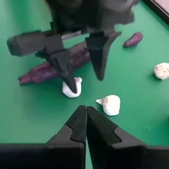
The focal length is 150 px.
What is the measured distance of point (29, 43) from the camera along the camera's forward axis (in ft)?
0.500

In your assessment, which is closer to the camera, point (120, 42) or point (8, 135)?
point (8, 135)

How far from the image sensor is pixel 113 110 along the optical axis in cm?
25.3

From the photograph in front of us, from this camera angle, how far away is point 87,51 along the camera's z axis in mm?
285

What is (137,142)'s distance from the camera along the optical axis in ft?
0.205

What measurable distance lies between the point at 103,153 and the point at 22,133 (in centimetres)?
18.4

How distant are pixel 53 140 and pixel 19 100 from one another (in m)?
0.204

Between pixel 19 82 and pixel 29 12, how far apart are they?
0.663 feet

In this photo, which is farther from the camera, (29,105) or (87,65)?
(87,65)

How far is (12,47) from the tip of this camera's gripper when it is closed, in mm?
101

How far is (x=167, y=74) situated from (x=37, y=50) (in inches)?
10.80

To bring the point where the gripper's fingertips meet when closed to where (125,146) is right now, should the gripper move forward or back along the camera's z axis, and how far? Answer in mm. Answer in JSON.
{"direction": "back", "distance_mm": 52}

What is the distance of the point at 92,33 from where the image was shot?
0.236 metres

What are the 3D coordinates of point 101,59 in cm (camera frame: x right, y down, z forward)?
(2.6, -3.7, 23.3)

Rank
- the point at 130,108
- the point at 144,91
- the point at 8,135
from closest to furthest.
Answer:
1. the point at 8,135
2. the point at 130,108
3. the point at 144,91

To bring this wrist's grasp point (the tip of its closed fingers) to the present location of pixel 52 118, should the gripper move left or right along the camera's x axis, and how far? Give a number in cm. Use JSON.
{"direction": "left", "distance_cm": 5.3}

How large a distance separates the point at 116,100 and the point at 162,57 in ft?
0.679

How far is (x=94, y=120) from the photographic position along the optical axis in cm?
8.1

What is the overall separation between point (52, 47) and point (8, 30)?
0.204m

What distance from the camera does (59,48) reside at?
0.592ft

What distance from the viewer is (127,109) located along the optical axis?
279mm

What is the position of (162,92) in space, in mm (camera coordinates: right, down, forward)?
(158, 17, 320)

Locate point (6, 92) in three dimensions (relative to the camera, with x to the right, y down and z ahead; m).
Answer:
(-0.130, 0.014, 0.242)

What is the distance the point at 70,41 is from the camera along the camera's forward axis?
1.109 feet

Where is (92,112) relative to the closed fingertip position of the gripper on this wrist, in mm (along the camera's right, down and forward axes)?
(2, -2, -18)

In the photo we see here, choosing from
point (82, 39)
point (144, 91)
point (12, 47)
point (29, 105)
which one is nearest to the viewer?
point (12, 47)

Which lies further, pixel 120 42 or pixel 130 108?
pixel 120 42
